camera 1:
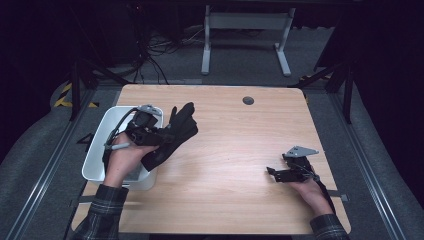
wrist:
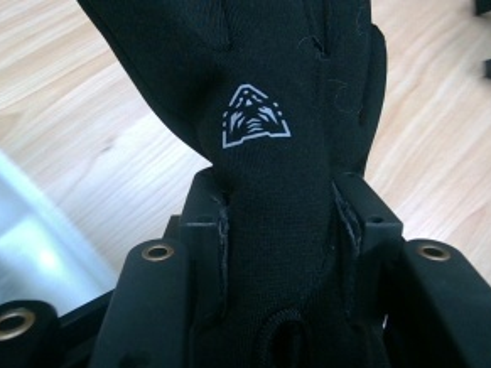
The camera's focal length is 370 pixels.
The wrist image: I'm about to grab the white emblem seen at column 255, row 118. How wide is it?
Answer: 0.016 meters
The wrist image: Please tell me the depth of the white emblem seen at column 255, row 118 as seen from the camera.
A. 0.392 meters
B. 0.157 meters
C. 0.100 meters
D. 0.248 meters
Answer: C. 0.100 meters
